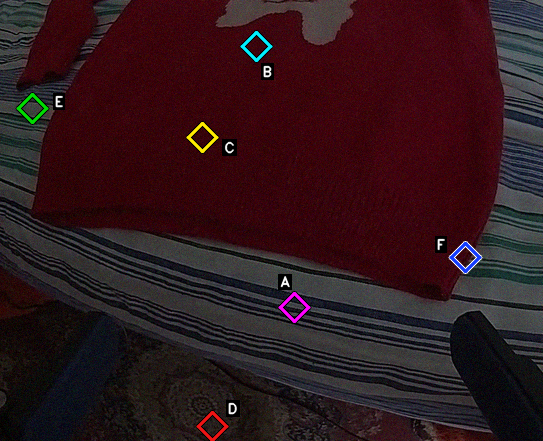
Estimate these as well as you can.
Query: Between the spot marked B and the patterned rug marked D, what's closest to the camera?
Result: spot marked B
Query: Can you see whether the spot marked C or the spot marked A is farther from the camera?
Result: spot marked C
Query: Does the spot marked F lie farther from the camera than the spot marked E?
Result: No
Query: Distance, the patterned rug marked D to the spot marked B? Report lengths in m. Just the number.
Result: 0.591
